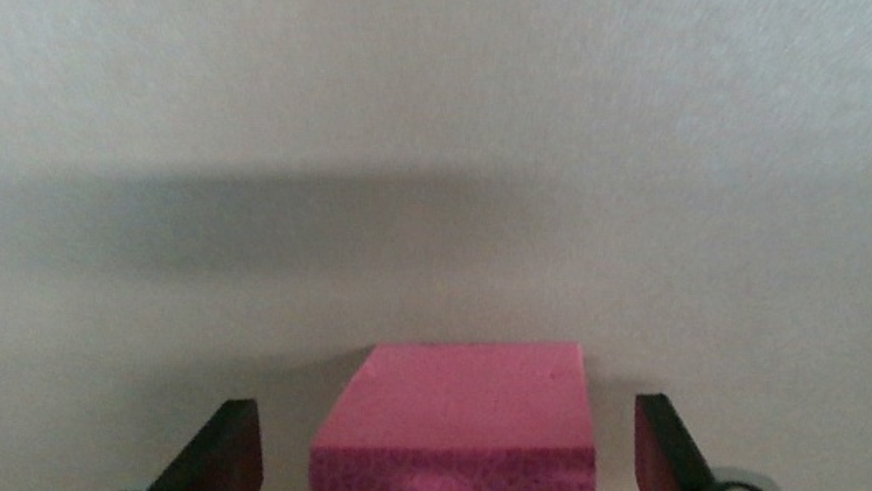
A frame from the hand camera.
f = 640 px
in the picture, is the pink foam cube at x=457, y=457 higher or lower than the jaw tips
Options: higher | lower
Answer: lower
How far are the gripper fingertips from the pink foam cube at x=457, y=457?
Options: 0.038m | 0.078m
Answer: 0.038m
